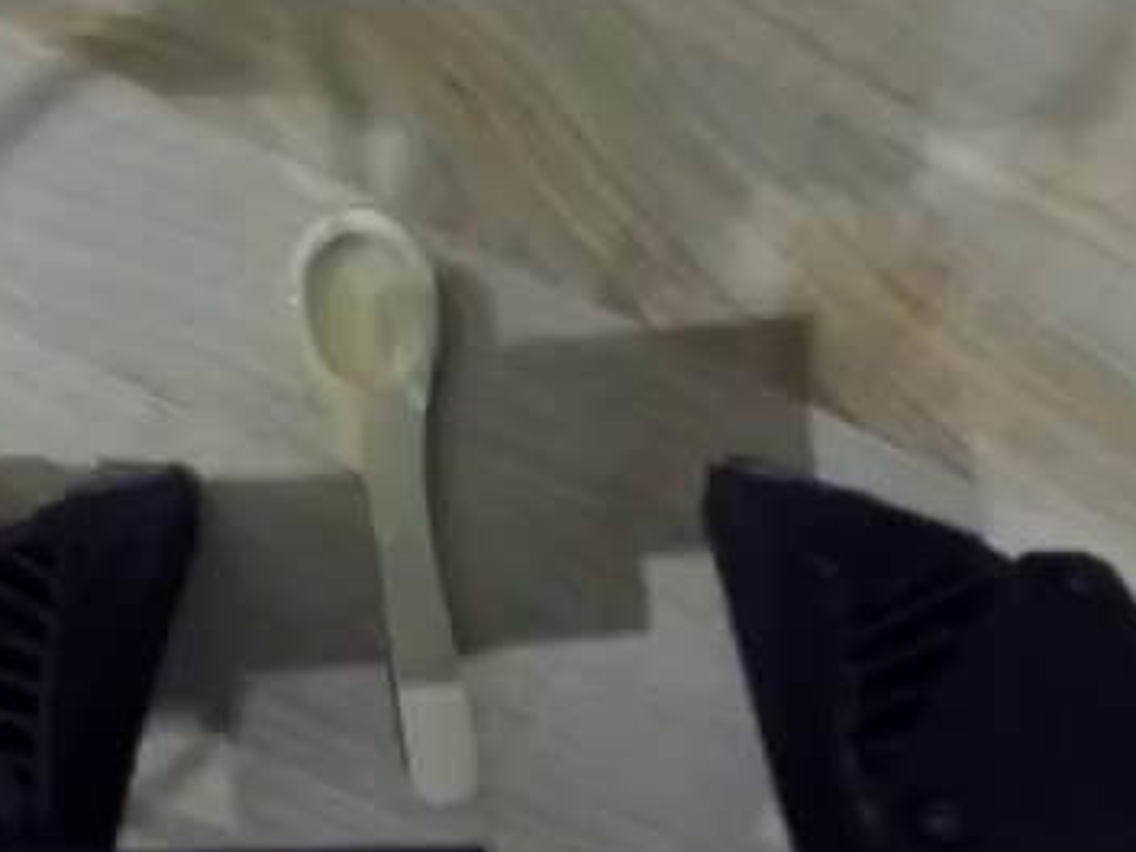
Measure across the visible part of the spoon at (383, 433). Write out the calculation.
Physical size: about 11.0 cm
Opposite edges: (356, 212), (430, 801)
Apparent size = sqrt((430 - 356)^2 + (801 - 212)^2) = 594 px
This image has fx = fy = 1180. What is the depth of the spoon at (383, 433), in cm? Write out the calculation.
Distance = focal length * physical size / apparent size = 1180 * 11.0 / 594 = 21.9 cm
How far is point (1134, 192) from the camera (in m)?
0.208
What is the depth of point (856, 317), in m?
0.210
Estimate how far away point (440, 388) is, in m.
0.206
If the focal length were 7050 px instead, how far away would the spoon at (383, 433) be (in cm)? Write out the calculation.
Distance = focal length * physical size / apparent size = 7050 * 11.0 / 594 = 130.6 cm
